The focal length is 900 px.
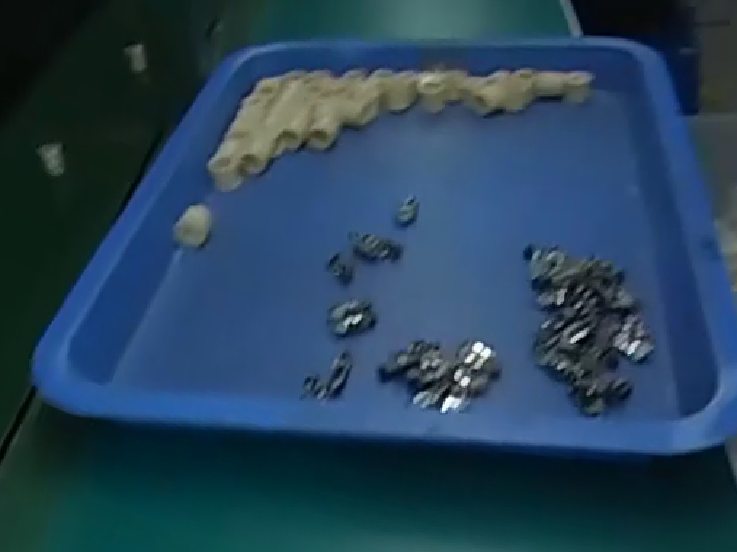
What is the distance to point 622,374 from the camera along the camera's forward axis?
1.500 ft

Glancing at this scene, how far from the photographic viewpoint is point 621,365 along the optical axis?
0.46 m

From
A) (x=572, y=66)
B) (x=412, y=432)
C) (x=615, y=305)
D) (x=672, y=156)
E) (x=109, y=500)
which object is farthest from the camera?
(x=572, y=66)

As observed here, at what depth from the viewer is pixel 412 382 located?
1.491 ft

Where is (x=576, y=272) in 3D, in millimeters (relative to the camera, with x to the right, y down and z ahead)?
(116, -2, 509)

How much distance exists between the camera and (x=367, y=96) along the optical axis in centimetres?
69.7

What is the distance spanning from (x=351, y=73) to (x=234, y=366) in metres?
0.32

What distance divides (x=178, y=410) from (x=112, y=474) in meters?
0.07

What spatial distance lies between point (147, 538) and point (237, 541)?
4.5 cm

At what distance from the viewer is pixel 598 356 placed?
0.47 meters

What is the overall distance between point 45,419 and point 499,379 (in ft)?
0.75

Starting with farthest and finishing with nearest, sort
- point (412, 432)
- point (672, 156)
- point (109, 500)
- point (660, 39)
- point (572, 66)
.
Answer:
point (660, 39) → point (572, 66) → point (672, 156) → point (109, 500) → point (412, 432)

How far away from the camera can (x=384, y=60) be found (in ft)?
2.42

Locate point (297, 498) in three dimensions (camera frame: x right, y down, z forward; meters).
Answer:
(-0.035, 0.111, 0.447)

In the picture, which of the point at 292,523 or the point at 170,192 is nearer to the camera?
the point at 292,523

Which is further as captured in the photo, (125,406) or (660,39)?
(660,39)

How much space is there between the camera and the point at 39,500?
0.44 m

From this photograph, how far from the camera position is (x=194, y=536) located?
447 mm

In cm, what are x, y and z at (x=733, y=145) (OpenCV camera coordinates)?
(57.2, -20.4, 142.9)

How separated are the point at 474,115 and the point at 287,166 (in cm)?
15.6

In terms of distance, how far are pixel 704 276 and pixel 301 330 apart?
8.65 inches

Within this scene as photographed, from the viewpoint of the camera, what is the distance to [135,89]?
29.89 inches

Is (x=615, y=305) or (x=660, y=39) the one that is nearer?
(x=615, y=305)
